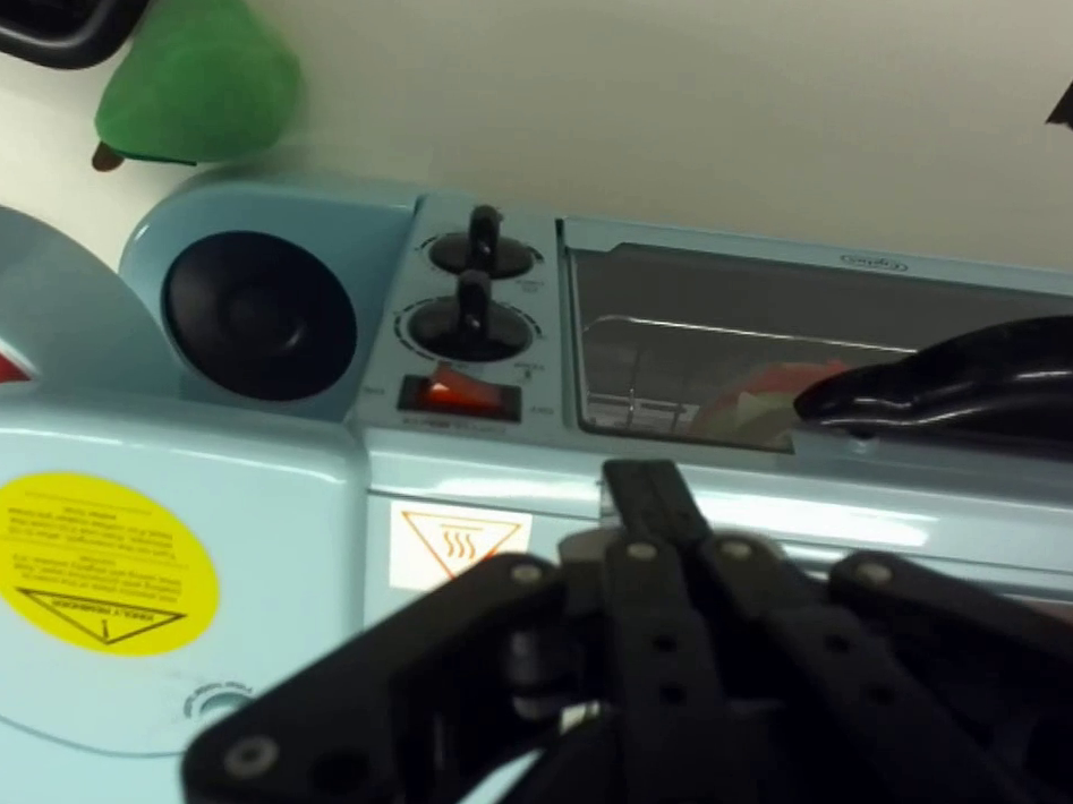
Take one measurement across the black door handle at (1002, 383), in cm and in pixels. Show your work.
True span ≈ 3.2 cm
Opposite edges: (997, 447), (1007, 321)
Apparent span = √((1007 - 997)² + (447 - 321)²) = 126 px
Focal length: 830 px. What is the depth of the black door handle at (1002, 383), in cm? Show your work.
Depth = focal length × true span / apparent span = 830 × 3.2 / 126 = 21.1 cm
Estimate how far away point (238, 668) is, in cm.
23.4
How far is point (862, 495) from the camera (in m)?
0.200
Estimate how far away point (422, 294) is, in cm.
26.3
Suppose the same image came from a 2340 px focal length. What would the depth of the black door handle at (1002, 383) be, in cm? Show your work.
Depth = focal length × true span / apparent span = 2340 × 3.2 / 126 = 59.4 cm
